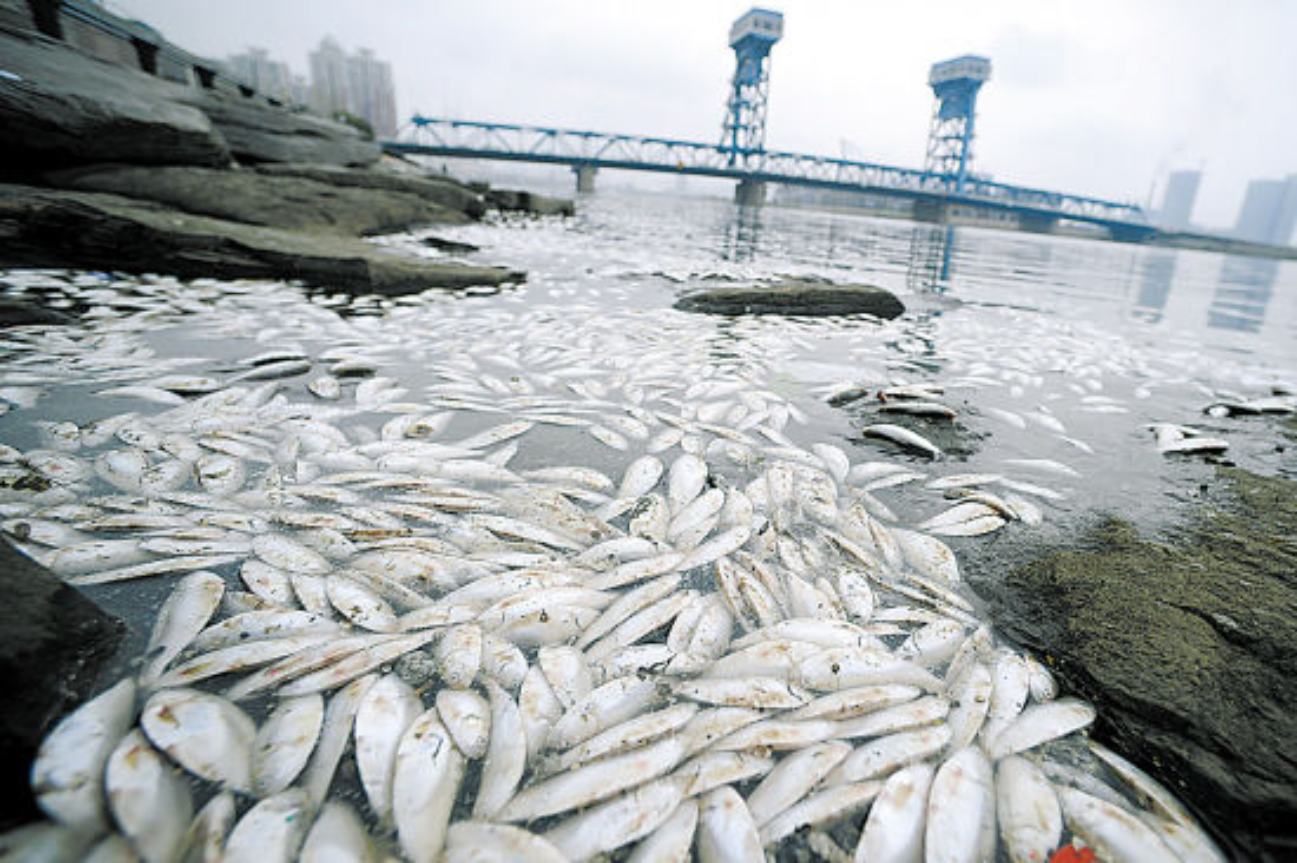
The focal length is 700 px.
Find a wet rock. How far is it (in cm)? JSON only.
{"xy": [270, 199], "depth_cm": 327.6}
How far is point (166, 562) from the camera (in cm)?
108.9
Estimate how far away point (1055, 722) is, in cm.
99.5
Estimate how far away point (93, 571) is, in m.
1.069
